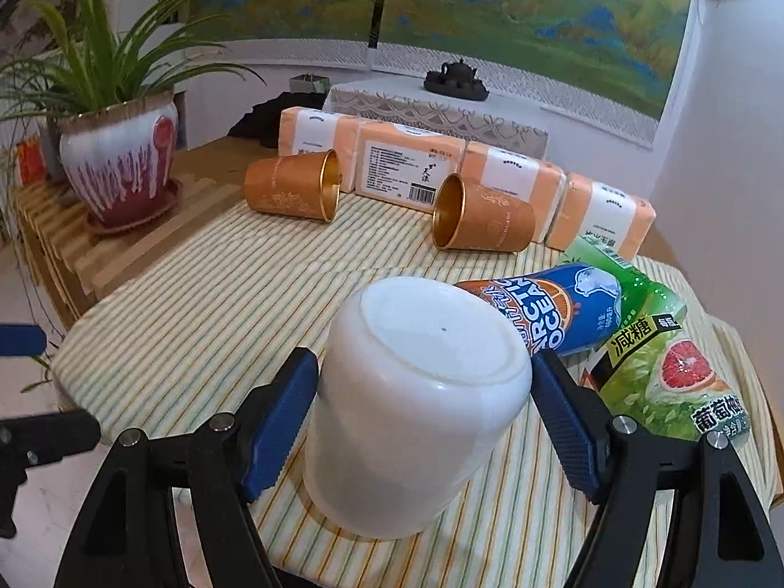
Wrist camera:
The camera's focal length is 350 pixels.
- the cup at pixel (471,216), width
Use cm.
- That'd be about 5.9 cm.
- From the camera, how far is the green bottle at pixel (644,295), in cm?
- I'd estimate 22.9 cm.
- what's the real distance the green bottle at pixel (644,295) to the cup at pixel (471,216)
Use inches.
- 6.3 in or so.
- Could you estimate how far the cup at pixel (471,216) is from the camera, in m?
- Roughly 0.300 m.
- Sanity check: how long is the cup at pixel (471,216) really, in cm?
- It's 10.4 cm long.
